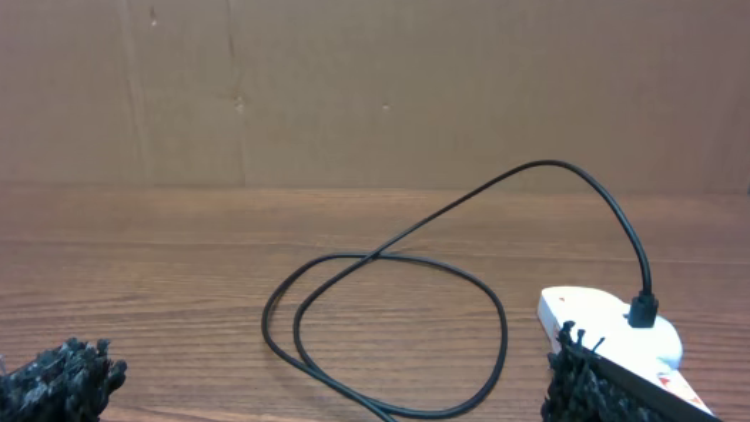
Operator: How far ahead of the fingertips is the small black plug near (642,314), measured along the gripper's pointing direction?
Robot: In the pointing direction, the distance still to close between the jaws and the small black plug near (642,314) is 0.160 metres.
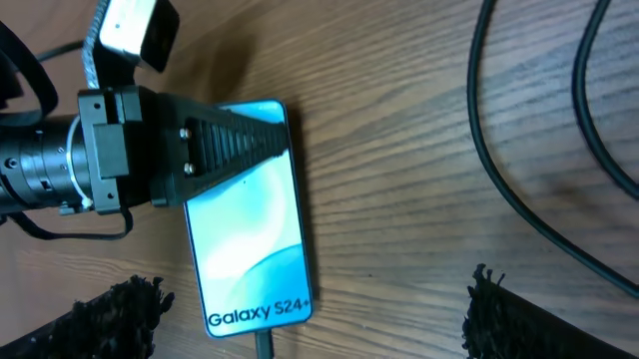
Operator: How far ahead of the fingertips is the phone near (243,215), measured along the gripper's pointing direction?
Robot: In the pointing direction, the distance still to close between the jaws and the phone near (243,215) is 0.121 metres.
